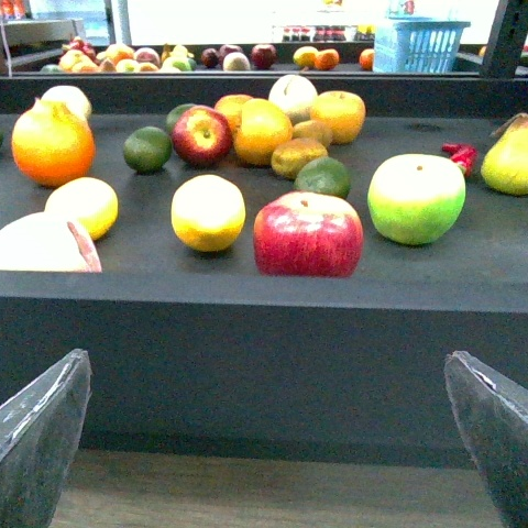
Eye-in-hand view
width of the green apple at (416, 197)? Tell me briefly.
Somewhere near 85 mm.

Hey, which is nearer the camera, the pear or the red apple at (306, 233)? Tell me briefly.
Pretty sure it's the red apple.

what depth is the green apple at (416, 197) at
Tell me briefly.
The green apple at (416, 197) sits about 381 mm away.

